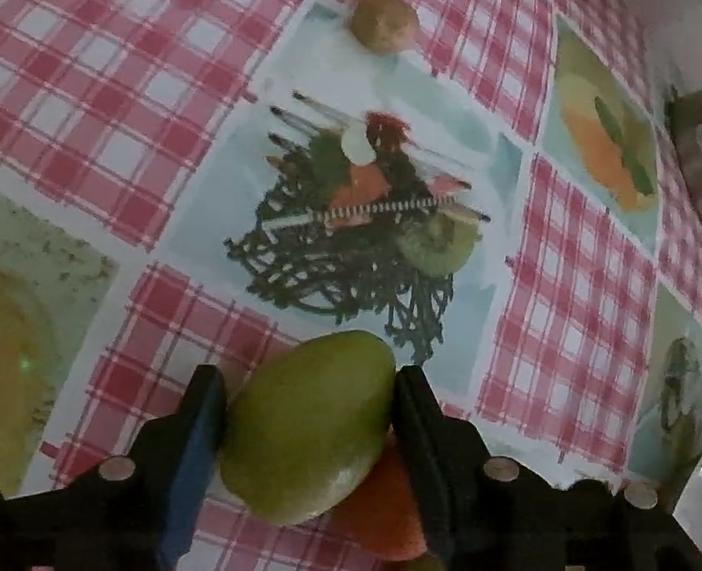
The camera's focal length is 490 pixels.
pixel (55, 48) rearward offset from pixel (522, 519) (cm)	5.1
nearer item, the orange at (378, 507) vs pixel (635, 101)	orange at (378, 507)
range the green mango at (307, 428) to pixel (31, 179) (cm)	10.2
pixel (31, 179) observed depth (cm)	11.3
